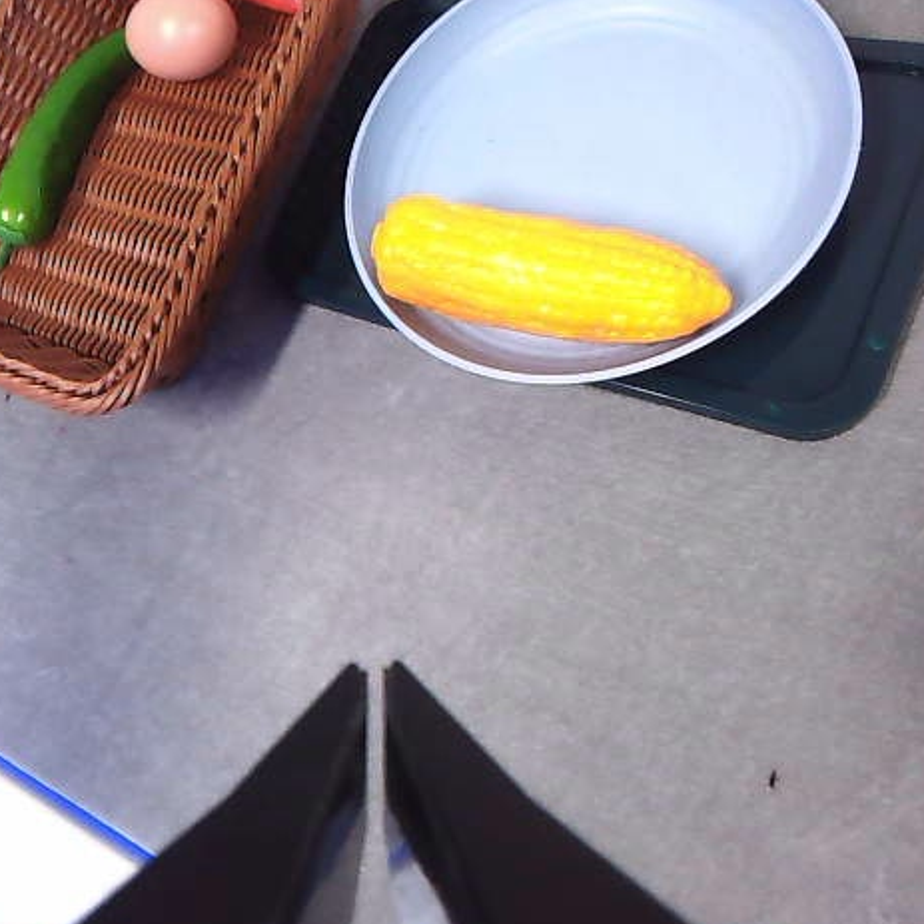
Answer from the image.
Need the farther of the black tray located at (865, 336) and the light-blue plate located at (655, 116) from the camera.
The light-blue plate is further.

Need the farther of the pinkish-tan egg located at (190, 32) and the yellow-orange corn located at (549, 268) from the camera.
The pinkish-tan egg is further.

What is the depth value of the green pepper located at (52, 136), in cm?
About 46.9 cm.

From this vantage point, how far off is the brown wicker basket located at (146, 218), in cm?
Somewhere near 45.6 cm.

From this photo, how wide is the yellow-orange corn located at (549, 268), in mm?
Looks like 43 mm.

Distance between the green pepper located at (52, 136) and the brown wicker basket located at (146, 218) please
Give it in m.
approx 0.070 m

